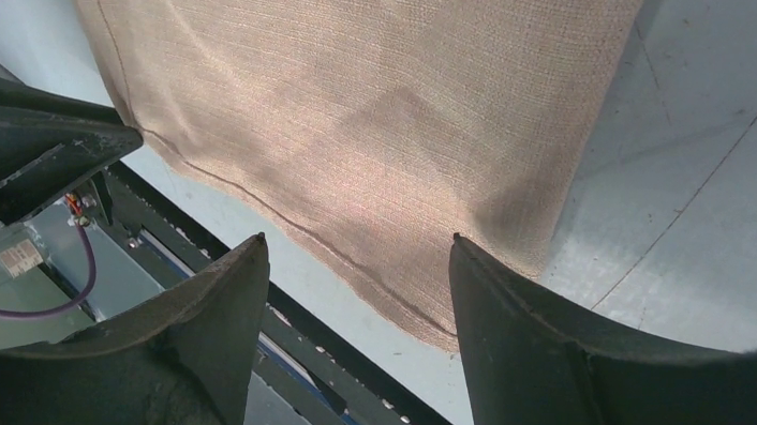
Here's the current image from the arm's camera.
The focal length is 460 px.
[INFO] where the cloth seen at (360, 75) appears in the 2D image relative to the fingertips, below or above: above
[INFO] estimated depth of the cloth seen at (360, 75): 6.0 in
